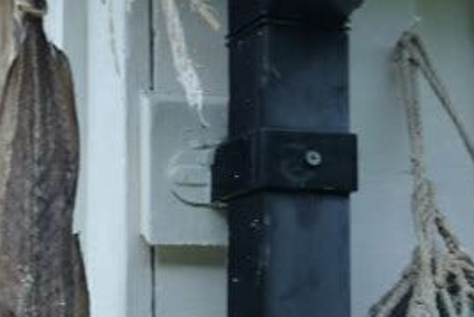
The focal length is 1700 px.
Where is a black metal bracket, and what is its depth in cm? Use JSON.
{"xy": [285, 163], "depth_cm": 107.8}
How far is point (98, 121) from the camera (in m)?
1.240
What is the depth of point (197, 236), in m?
1.157
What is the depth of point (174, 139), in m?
1.163
